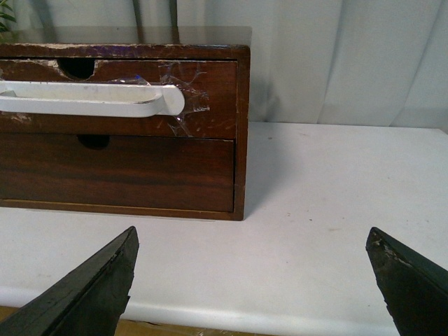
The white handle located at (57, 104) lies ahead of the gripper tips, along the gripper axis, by 17.9 centimeters.
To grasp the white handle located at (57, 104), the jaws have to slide left.
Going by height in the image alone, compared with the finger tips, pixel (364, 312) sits lower.
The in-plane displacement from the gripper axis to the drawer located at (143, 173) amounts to 10.5 centimeters left and 10.0 centimeters down.
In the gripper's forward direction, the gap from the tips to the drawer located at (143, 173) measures 21.3 centimeters.
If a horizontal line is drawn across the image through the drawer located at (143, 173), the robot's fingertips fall below it.
